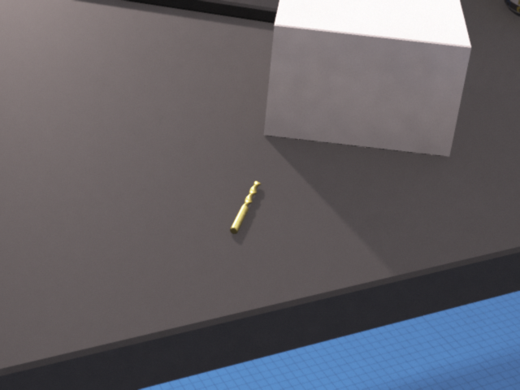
**What's the spatial distance between the box near column 368, row 73 and point column 511, row 357?**
approx. 150.8 centimeters

**What's the spatial distance between point column 249, row 23 and point column 325, row 386?**
approx. 119.5 centimeters

**What's the spatial distance between point column 194, row 28 and point column 361, row 22?**
approx. 19.7 centimeters

**What's the spatial distance between point column 374, row 4 and point column 223, row 353?**
approx. 25.9 centimeters

**Tell me the distance between the camera and the box near column 368, row 73.**
approx. 58.6 centimeters

